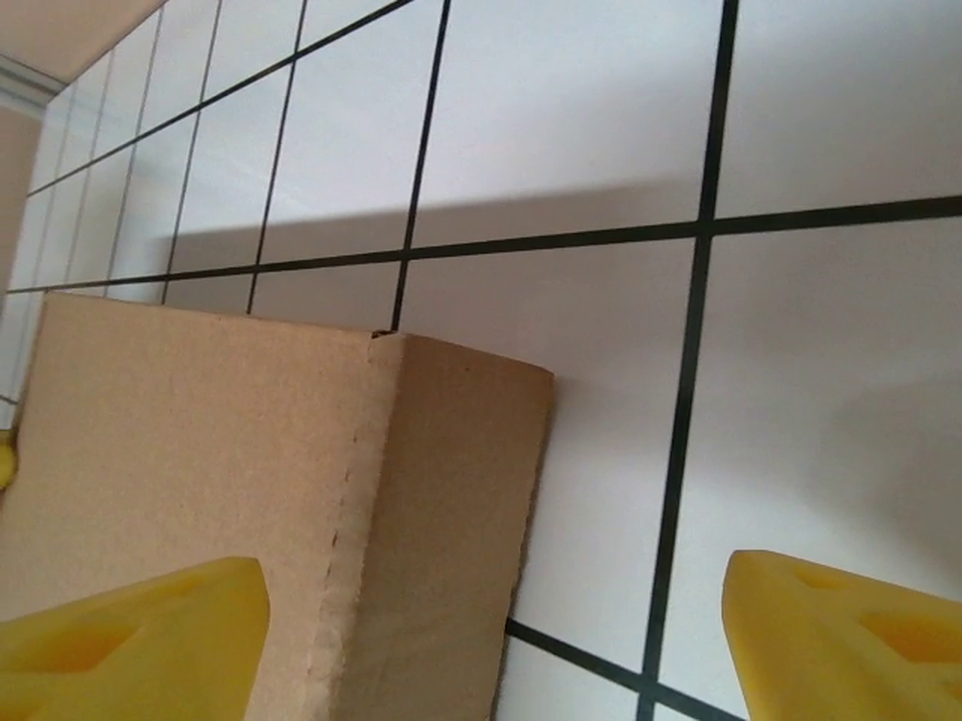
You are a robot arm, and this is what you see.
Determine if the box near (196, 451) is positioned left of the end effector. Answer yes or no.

Yes.

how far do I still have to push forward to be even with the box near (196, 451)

Around 6.8 cm.

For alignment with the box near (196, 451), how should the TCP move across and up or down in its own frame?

8.1 cm left, then 2.2 cm down.

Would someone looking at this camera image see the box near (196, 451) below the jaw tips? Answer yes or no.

No.

